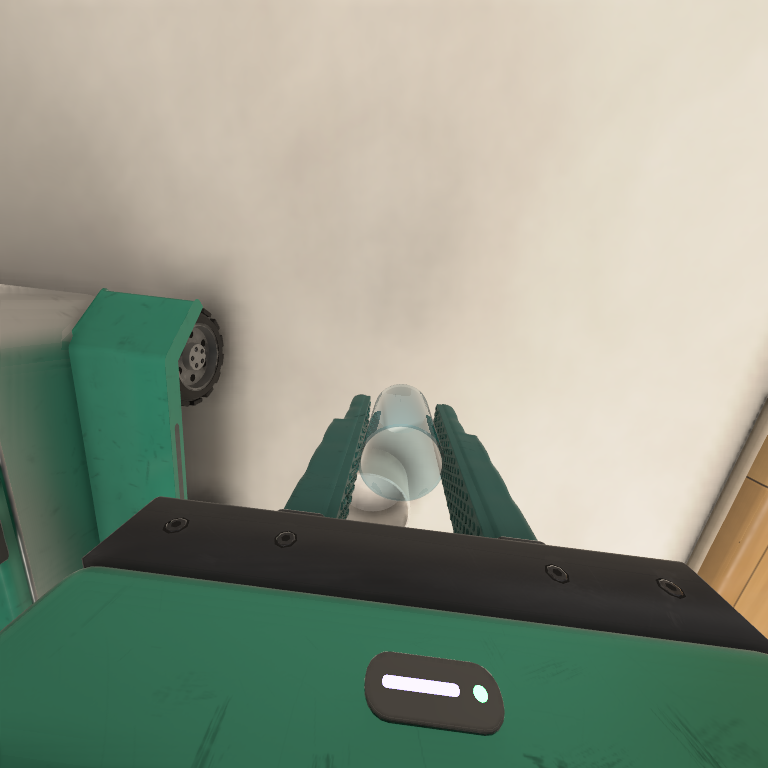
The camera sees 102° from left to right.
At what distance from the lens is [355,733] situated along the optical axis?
38 millimetres

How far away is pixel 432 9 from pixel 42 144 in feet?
1.477

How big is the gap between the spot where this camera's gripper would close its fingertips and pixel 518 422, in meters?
0.273

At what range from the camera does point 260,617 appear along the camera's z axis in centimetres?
5.0

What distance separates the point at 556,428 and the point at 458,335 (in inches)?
7.36

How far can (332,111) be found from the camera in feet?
1.085

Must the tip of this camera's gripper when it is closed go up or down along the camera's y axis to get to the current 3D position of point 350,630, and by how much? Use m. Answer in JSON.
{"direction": "down", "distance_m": 0.018}

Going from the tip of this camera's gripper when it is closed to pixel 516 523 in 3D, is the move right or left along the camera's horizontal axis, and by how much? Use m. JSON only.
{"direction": "right", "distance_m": 0.030}

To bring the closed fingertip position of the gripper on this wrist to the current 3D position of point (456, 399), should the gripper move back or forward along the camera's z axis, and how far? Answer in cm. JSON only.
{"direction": "forward", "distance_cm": 20.6}

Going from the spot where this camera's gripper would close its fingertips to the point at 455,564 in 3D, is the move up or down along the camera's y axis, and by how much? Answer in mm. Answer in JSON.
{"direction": "down", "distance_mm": 17}

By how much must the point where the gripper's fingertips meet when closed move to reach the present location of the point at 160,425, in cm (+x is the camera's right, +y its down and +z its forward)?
(-21.6, 1.6, 7.5)

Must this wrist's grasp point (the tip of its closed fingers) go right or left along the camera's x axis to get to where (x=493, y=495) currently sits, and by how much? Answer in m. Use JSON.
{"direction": "right", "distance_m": 0.027}

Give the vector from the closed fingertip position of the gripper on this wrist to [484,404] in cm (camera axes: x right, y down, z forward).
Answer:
(12.3, 0.6, 20.6)

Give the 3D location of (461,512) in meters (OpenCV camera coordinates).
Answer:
(0.029, 0.047, 0.114)

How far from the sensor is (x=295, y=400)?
0.424m

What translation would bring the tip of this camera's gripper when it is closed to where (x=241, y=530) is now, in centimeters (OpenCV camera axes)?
(-4.3, 1.0, -13.9)

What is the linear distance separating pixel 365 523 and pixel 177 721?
4.3 cm

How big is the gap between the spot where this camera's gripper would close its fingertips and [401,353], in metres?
0.202

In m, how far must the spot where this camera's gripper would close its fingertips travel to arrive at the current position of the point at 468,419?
0.239

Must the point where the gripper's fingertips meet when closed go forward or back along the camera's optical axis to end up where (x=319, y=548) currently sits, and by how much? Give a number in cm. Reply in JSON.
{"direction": "back", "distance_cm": 14.1}
